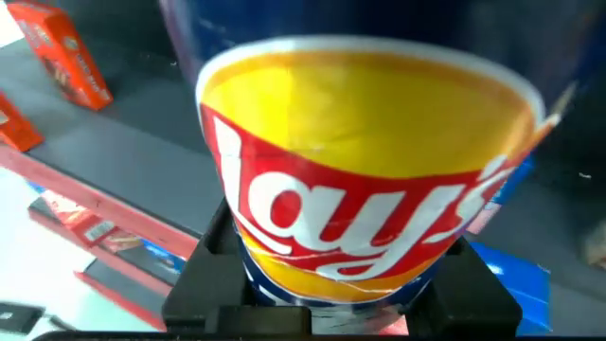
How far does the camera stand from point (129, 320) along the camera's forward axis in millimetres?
1219

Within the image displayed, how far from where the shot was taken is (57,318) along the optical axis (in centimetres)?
121.5

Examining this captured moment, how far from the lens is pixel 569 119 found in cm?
36.1

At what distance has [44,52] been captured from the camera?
50.5 cm

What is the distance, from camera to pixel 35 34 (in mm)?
480

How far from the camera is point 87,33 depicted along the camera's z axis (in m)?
0.687

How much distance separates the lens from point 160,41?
0.600 meters
